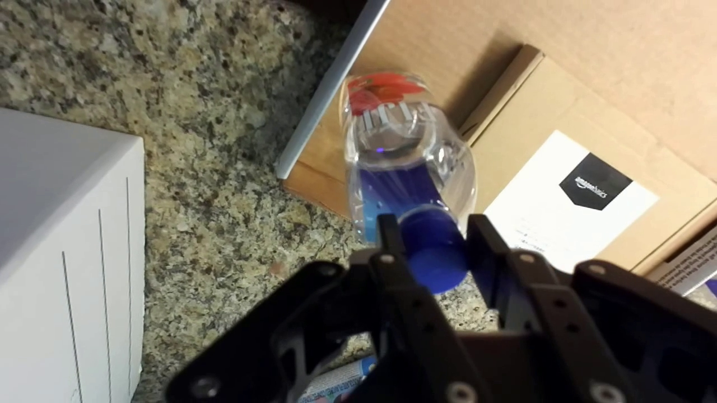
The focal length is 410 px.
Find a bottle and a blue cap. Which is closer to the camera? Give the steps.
Bottle: at (406, 154), depth: about 21.2 cm
Blue cap: at (434, 241), depth: about 16.1 cm
Comparison: 16.1 < 21.2
Closer to the camera: blue cap
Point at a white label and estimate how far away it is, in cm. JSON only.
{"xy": [568, 203], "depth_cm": 33.6}
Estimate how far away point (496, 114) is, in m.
0.290
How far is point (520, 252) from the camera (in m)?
0.130
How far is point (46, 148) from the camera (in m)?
0.264
